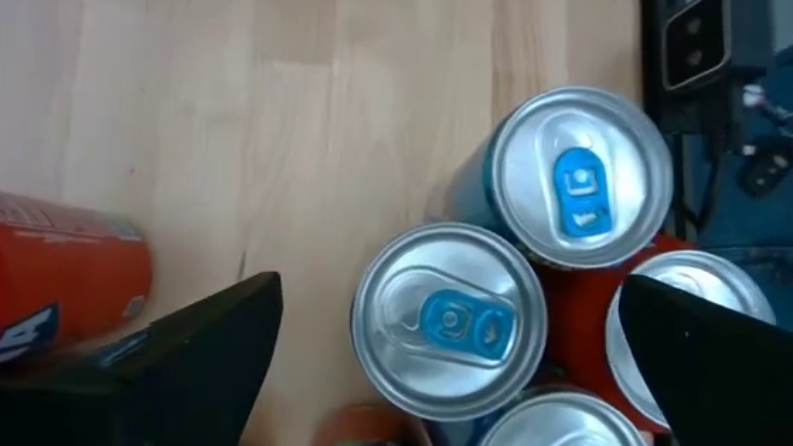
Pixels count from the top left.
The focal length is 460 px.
(1) What's the grasp width for the silver can located at (449, 316)?
Solution: ~5.1cm
(2) which is nearer, the red can located at (46, 262) or the silver can located at (449, 316)
Solution: the silver can
